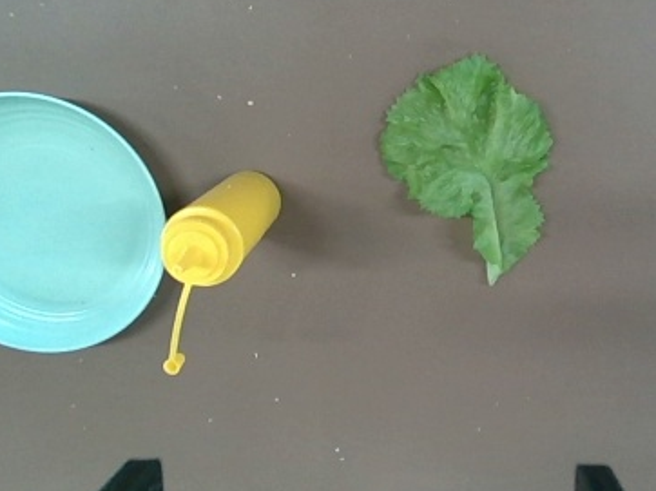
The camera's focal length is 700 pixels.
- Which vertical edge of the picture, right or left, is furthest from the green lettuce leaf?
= left
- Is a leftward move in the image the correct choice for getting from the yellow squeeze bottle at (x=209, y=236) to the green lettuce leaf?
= no
